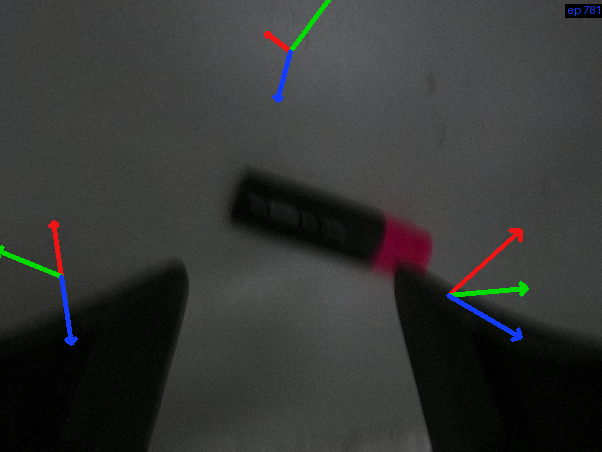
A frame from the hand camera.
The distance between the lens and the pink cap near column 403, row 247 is 18.7 centimetres.
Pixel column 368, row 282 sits 20.4 centimetres from the camera.
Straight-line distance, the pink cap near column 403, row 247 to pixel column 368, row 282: 3.0 centimetres.
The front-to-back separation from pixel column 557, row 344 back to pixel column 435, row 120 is 12.9 centimetres.
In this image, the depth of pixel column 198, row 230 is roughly 16.7 centimetres.
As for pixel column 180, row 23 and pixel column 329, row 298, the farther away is pixel column 329, row 298.
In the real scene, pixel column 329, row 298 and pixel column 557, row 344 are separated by 13.5 centimetres, point to point.
